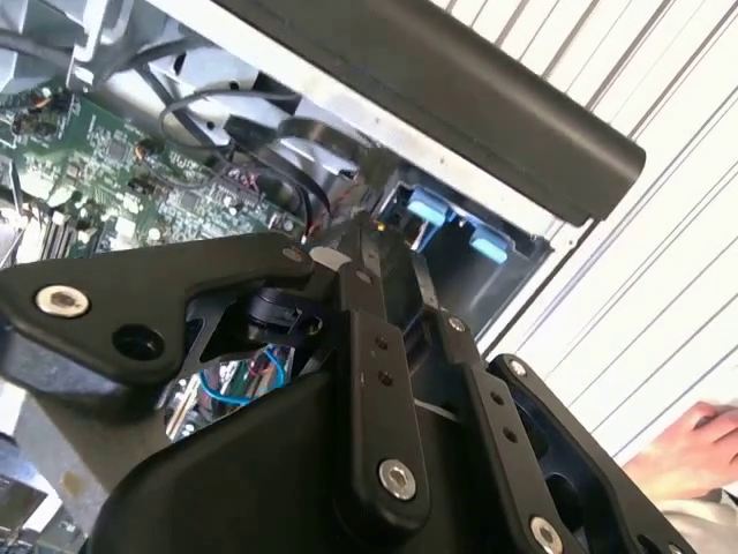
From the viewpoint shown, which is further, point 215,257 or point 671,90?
point 671,90

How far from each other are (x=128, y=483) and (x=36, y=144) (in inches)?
14.27

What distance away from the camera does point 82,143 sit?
0.33 m

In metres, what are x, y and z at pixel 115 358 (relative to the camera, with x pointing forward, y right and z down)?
(0.064, -0.036, 0.012)

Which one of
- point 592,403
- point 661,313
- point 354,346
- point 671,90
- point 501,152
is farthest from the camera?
point 592,403

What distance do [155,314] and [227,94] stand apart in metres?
0.19

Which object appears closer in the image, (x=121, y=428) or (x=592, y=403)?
(x=121, y=428)

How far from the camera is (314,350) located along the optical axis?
112 mm

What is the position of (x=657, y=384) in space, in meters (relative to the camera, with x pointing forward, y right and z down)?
(0.397, 0.255, 0.097)

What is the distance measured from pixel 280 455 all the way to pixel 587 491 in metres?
0.06

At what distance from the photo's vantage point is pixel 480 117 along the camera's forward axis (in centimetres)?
16.4

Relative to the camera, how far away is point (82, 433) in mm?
63

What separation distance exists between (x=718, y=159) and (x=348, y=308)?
34.1 cm

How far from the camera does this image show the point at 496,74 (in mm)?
161

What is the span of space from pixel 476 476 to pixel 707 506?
0.90 meters

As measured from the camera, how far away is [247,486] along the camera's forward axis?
0.06m

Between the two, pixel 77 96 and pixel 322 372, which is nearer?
pixel 322 372

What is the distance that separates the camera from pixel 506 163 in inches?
6.66

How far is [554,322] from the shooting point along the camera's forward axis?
377mm

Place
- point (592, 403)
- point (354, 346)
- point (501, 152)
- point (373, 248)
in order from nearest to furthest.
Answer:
point (354, 346), point (373, 248), point (501, 152), point (592, 403)

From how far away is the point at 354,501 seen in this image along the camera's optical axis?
0.201 feet

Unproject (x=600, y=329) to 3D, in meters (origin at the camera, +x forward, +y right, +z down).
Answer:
(0.377, 0.193, 0.045)
